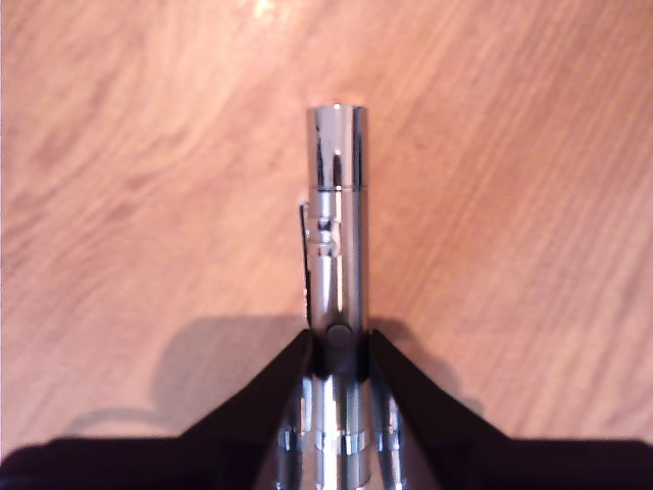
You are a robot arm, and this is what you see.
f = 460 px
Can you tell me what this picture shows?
A shiny silver pen-like object with a side clip sits between dark gripper fingers above a wood-grain surface.

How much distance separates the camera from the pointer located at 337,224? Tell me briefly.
Roughly 0.122 m from the viewpoint.

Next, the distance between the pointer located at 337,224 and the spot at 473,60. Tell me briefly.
Best guess: 0.064 m.

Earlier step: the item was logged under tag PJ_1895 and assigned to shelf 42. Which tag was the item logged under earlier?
PJ_1895

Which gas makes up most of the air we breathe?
Nitrogen

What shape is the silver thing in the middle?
It is a long, slim cylinder.

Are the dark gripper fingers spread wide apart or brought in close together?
They are brought in close together around a shiny metal object.

